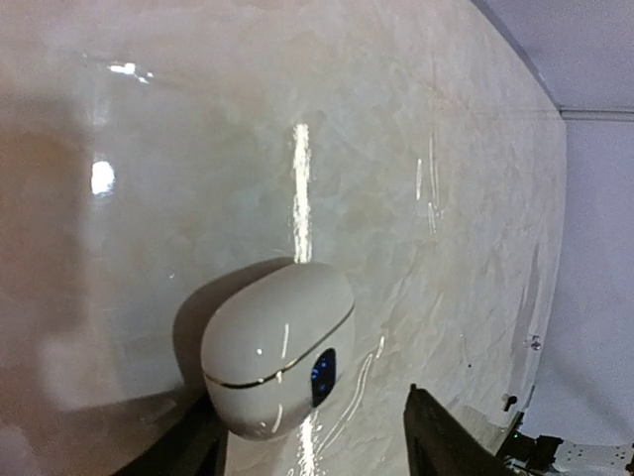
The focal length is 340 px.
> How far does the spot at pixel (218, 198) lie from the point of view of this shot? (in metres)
Around 0.089 m
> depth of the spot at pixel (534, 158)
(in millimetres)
Around 336 mm
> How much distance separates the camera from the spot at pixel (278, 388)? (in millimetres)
Around 75 mm
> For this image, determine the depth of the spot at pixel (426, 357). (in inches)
Around 7.4 in
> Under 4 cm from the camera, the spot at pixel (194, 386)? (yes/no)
No
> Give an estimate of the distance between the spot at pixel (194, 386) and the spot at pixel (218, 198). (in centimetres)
Around 5.6 cm
